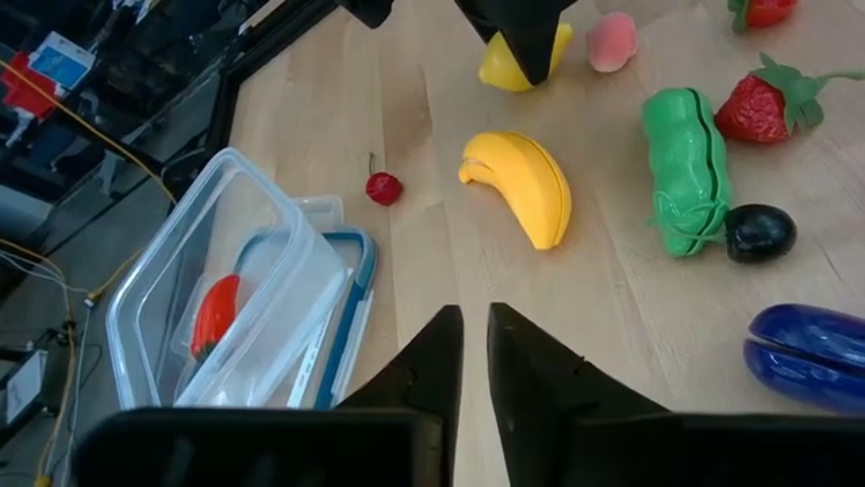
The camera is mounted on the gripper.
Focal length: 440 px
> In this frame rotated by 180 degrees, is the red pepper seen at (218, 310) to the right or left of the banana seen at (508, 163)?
right
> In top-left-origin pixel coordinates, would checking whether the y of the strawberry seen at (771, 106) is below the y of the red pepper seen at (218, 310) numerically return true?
yes
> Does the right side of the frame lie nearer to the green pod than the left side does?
yes
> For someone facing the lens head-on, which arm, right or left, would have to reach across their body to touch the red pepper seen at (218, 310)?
left
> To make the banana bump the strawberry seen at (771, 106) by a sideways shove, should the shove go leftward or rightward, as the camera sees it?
rightward
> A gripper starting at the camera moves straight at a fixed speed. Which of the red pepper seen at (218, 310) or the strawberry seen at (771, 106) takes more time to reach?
the red pepper
